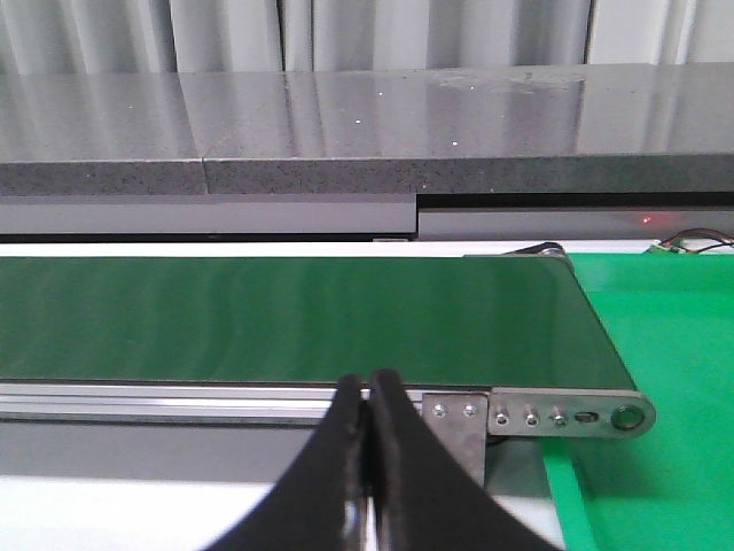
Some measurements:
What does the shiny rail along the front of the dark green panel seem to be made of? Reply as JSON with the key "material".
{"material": "metal"}
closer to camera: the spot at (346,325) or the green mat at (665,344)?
The spot at (346,325)
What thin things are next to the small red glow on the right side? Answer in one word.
Wires
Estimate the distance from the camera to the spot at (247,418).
30.5 cm
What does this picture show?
A flat dark green panel with a shiny rail along its front edge sits beside a bright green surface, with a speckled grey slab behind and a blurry dark gripper in the foreground.
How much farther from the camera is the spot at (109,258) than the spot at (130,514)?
12.6 cm
